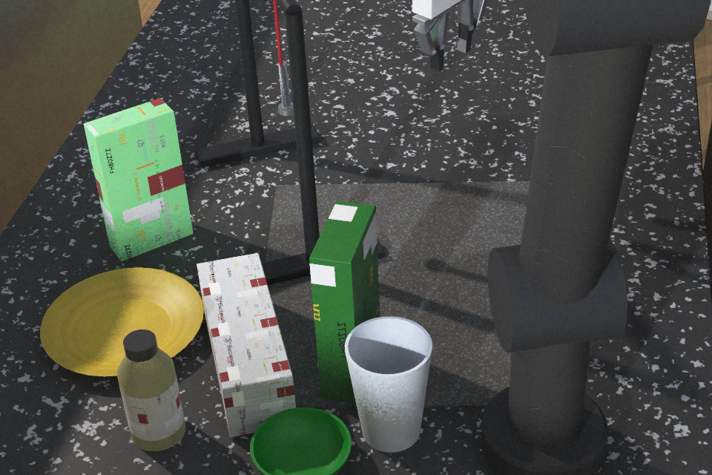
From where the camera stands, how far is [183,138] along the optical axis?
1573 mm

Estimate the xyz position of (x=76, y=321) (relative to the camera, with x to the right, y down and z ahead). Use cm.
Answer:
(-30.3, 9.1, 127.9)

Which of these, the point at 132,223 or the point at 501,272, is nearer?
the point at 501,272

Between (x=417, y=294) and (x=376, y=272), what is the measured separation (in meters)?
0.140

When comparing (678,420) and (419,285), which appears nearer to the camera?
(678,420)

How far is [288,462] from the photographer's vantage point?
43.76 inches

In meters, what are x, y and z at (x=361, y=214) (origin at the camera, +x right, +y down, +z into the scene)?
(0.005, -0.021, 1.116)

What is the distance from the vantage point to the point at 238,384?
110.5cm

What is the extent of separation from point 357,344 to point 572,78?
40.4 centimetres

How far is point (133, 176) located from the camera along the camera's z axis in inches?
51.82

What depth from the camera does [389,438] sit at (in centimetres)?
110.6

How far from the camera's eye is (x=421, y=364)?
1054 mm

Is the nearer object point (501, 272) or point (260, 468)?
point (501, 272)

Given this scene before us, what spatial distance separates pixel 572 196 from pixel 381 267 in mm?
498

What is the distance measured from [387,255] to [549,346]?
39.1 centimetres

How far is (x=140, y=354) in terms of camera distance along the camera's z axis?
42.25 inches

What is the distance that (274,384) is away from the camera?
3.648 feet
